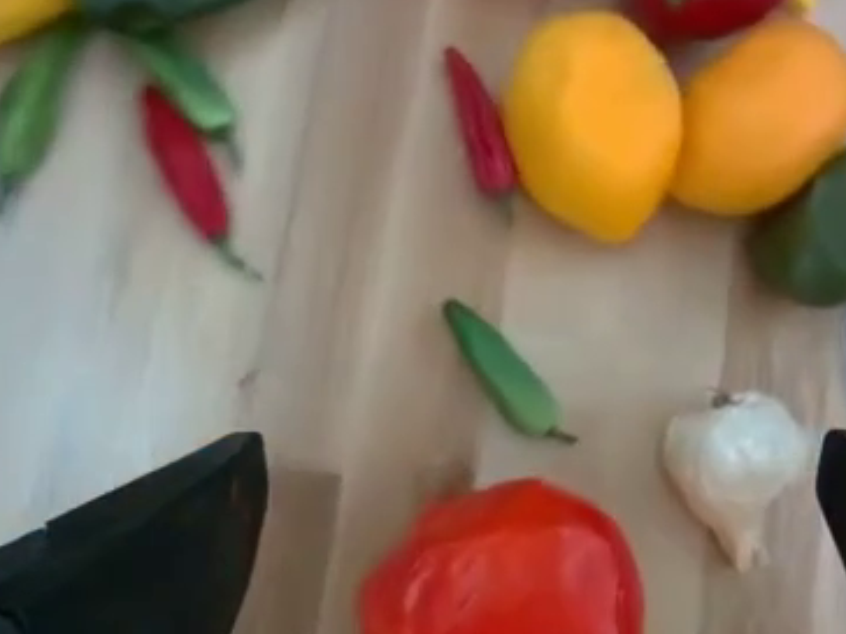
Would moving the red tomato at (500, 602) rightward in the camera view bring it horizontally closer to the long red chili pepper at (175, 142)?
no

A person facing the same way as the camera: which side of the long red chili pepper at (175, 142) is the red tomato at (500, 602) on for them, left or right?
right

